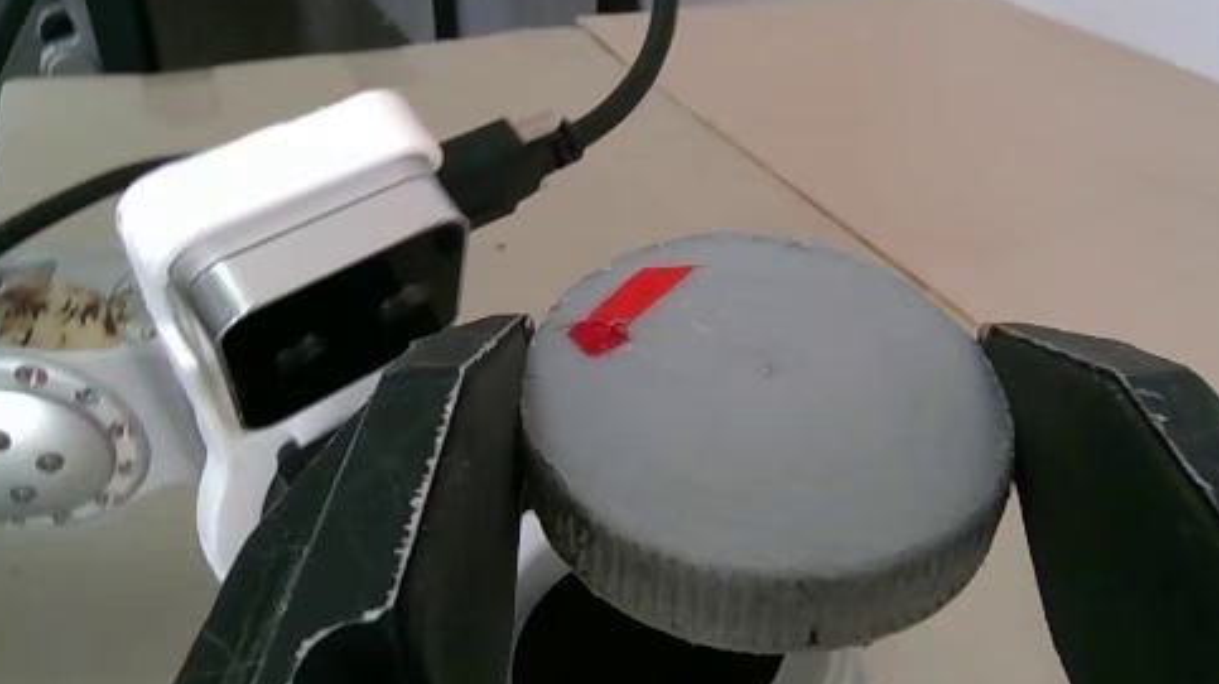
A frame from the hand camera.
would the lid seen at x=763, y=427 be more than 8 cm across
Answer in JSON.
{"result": false}
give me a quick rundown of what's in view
Two dark gripper fingers hold a round grey disc with ridged edges, like a lid, with a red mark on top. To the left is a white-and-silver camera-like module with a black front and a dark cable plugged in. Behind it all is a beige surface with a seam running across it.
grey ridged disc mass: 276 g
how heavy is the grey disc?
The grey disc weighs 276 g.
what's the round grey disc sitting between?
The two dark gripper fingers.
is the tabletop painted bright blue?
No, it's beige/tan.
